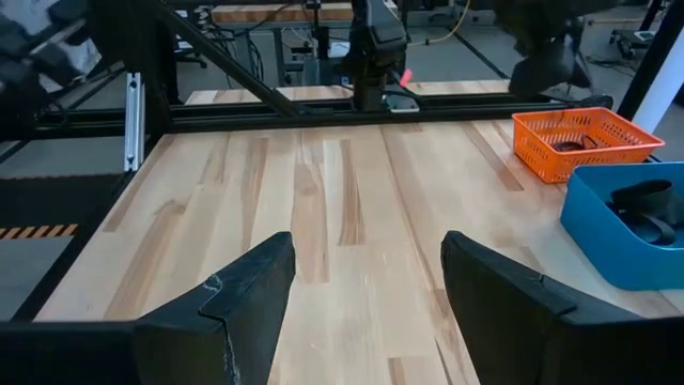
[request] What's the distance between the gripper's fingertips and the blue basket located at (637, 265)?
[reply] Around 32.6 cm to the blue basket located at (637, 265).
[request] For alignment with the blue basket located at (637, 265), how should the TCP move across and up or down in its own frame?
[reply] In the end effector's frame, pointing the fingers straight at the blue basket located at (637, 265) calls for a shift of 25.5 cm to the right and 11.6 cm down.
